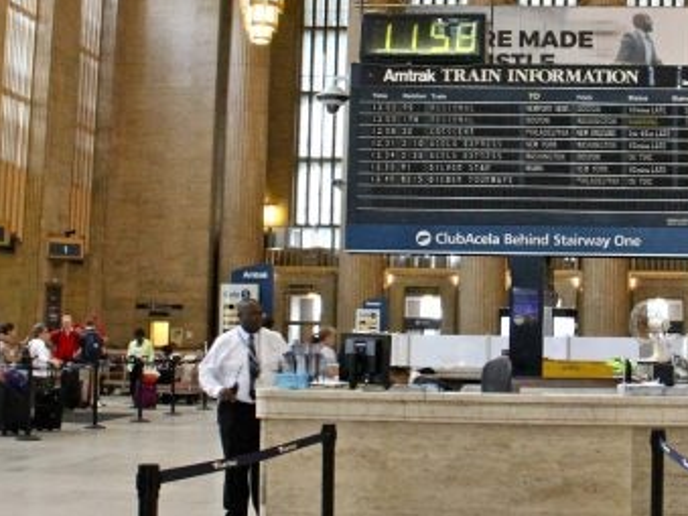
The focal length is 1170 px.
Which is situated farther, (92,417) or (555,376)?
(92,417)

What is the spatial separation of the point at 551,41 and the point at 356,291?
21.3 metres

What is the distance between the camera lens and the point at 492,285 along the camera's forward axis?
99.7ft

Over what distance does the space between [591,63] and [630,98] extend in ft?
1.66

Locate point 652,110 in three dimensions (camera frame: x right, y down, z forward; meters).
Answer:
(2.22, -1.06, 8.21)

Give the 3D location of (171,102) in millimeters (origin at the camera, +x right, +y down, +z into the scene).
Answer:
(-4484, -4116, 31817)

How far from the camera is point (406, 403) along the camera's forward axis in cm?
636

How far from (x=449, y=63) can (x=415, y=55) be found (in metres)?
0.27

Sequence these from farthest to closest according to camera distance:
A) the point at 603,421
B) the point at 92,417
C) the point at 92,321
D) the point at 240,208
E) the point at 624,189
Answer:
1. the point at 240,208
2. the point at 92,321
3. the point at 92,417
4. the point at 624,189
5. the point at 603,421

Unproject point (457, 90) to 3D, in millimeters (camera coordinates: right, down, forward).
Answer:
(812, -1198, 8316)

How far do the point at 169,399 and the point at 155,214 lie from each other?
8.43m

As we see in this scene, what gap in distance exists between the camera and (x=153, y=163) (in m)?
31.8

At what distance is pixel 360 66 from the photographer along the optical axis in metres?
8.59

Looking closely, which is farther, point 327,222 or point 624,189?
point 327,222

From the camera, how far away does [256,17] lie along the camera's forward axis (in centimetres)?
1772

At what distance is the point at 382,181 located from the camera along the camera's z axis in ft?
27.4

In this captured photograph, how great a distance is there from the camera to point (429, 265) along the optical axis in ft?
118

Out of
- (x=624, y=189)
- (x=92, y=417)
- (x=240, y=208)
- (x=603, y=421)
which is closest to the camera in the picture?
(x=603, y=421)

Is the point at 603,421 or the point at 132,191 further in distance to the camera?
the point at 132,191

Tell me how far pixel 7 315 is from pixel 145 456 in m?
13.8

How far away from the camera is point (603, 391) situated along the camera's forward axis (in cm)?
729

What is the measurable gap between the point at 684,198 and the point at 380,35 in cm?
260

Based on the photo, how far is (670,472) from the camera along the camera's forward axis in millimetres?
6233
